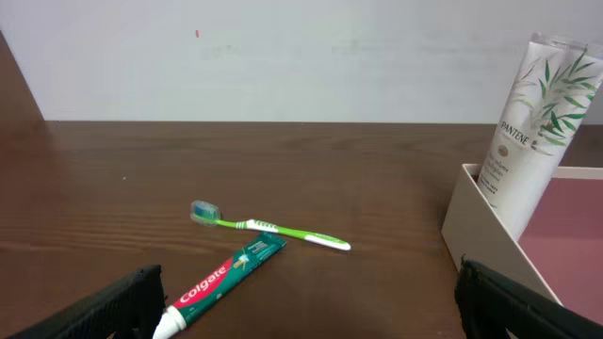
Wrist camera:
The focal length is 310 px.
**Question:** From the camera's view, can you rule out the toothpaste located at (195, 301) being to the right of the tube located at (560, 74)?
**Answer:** Yes.

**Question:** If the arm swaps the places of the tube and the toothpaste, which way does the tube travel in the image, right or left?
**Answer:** Left.

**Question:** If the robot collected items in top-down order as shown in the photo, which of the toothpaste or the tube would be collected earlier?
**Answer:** The tube.

